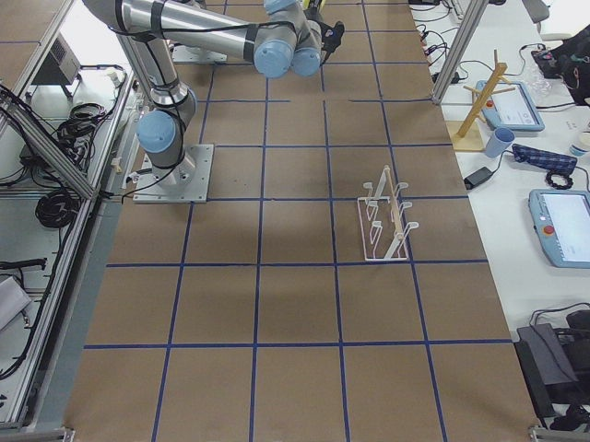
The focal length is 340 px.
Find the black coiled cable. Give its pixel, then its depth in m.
(54, 209), 1.990 m
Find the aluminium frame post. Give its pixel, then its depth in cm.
(466, 36), 114.9 cm
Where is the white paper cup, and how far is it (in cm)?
(575, 150), 133.4 cm
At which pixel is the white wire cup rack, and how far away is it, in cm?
(382, 215), 114.7 cm
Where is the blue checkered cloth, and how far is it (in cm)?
(545, 159), 130.6 cm
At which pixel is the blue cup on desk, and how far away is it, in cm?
(501, 137), 130.8 cm
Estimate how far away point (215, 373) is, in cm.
91.0
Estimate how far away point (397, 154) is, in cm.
127.3
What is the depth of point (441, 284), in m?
1.025
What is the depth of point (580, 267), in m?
1.118
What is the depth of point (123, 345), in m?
0.946
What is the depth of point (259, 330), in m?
0.964
